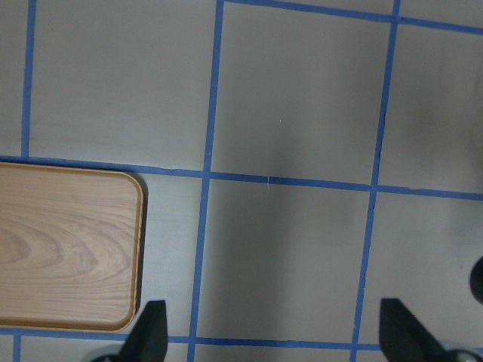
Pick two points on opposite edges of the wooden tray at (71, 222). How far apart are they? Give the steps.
Real size ≈ 22.3 cm
Edges: (64, 328), (72, 169)
Size in pixels = √((72 - 64)² + (328 - 169)²) = 159 px
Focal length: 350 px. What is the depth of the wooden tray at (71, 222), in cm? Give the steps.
Distance = focal length · real size / size in pixels = 350 · 22.3 / 159 = 49.1 cm
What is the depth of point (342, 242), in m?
0.51
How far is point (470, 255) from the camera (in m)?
0.53
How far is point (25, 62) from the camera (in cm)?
45.7
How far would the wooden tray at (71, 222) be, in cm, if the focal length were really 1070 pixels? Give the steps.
Distance = focal length · real size / size in pixels = 1070 · 22.3 / 159 = 150.1 cm
